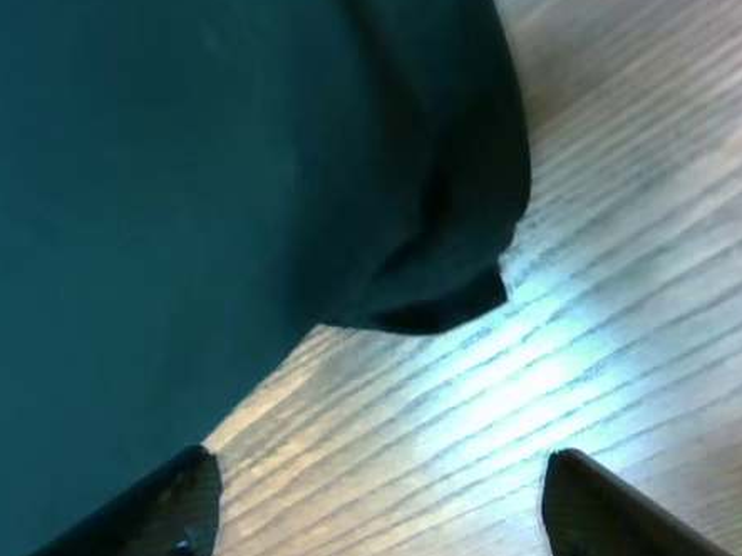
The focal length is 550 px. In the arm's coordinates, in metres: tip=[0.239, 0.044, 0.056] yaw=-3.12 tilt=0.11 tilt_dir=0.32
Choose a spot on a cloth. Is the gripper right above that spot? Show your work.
Cloth: pixel (186, 168)
Spot straight below the gripper: (406, 297)
Offset right in the image ≈ -0.059 m
Offset up in the image ≈ 0.035 m
Image right, in the arm's axes = (cos(yaw), sin(yaw)) = (cos(-3.12), sin(-3.12)) = (-1.000, -0.022)
Image up, in the arm's axes = (-sin(yaw), cos(yaw)) = (0.022, -1.000)
Move = offset right * image right + offset up * image up = -0.059 * (-1.000, -0.022) + 0.035 * (0.022, -1.000) = (0.060, -0.034) m
New position = tip + move = (0.239, 0.044) + (0.060, -0.034) = (0.299, 0.010) m
Length of the move = sqrt(0.060^2 + (-0.034)^2) = 0.069 m
Lined up (within 0.02 m)? 0.069 >= 0.02, so no
